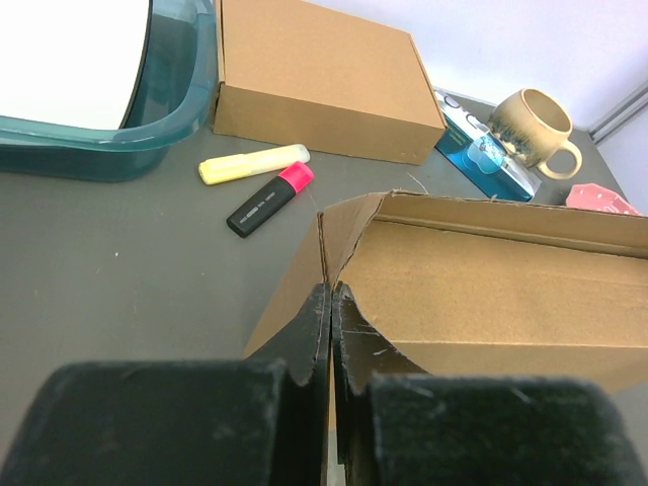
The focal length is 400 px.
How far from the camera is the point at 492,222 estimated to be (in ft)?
0.63

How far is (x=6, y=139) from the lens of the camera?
24.4 cm

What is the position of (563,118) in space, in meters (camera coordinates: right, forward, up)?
(0.320, 0.535, 0.171)

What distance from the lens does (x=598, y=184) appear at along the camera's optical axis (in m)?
0.66

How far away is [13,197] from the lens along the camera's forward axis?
0.30 m

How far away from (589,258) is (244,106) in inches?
12.43

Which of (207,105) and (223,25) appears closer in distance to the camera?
(207,105)

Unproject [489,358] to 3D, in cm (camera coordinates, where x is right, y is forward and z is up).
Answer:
(7.4, 18.2, -5.3)

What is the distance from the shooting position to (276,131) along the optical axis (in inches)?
16.41

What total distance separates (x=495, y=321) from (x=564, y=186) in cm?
53.3

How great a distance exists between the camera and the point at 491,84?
2.171 feet

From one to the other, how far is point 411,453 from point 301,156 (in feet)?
1.33

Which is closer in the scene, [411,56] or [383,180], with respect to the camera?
[383,180]

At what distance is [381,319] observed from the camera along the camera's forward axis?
162 mm

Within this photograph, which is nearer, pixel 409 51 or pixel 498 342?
pixel 498 342

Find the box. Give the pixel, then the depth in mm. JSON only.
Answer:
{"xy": [486, 289], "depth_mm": 188}

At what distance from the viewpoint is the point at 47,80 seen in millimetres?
315

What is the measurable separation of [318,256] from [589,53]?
0.71m
